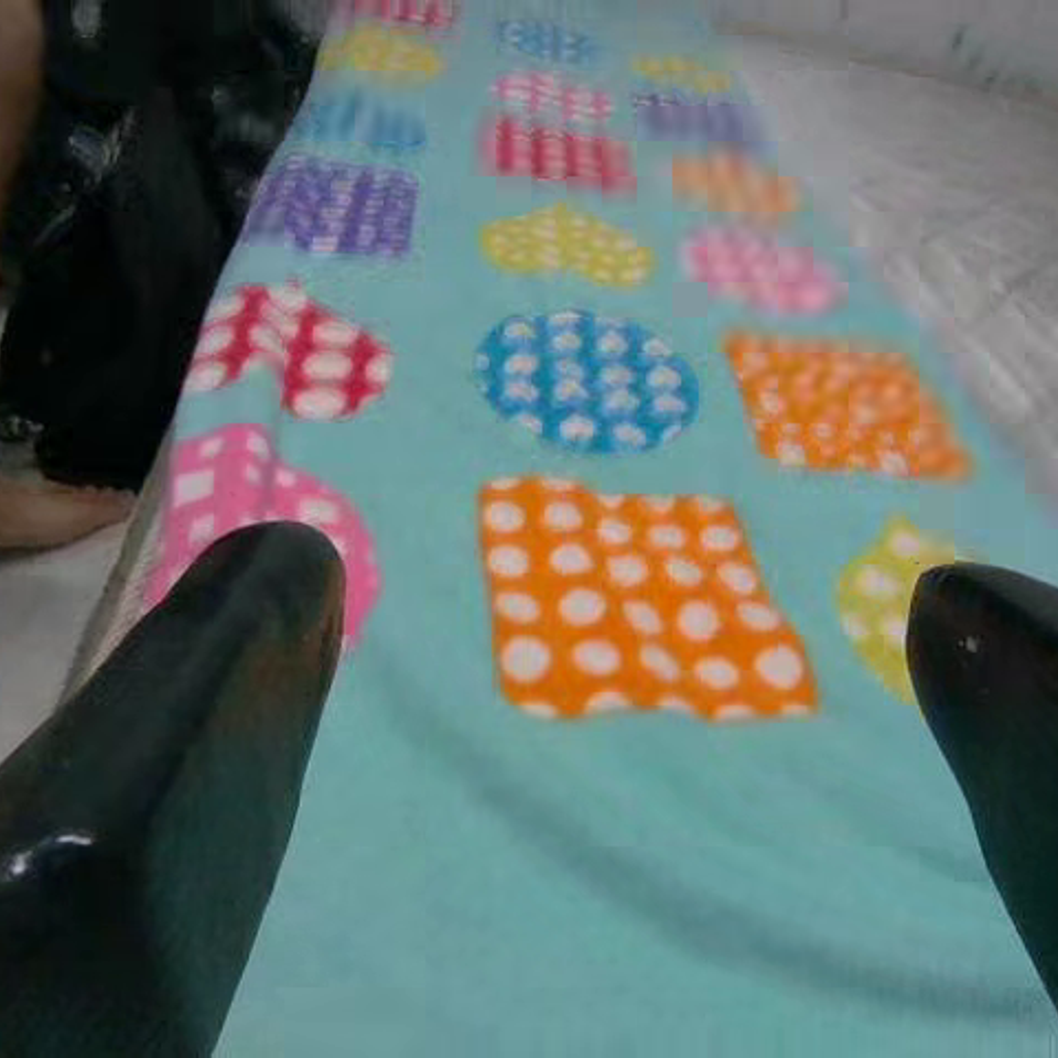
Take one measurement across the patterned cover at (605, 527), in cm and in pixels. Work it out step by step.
Actual size: about 44.4 cm
Edges: (164, 527), (1054, 529)
Size in pixels = sqrt((1054 - 164)^2 + (529 - 527)^2) = 890 px
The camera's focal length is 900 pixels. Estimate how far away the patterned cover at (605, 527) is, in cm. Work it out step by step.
Depth = focal length * actual size / size in pixels = 900 * 44.4 / 890 = 44.9 cm
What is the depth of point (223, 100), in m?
0.809
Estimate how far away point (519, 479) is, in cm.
43.1
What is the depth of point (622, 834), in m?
0.302
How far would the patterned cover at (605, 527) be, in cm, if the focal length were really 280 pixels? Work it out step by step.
Depth = focal length * actual size / size in pixels = 280 * 44.4 / 890 = 14.0 cm
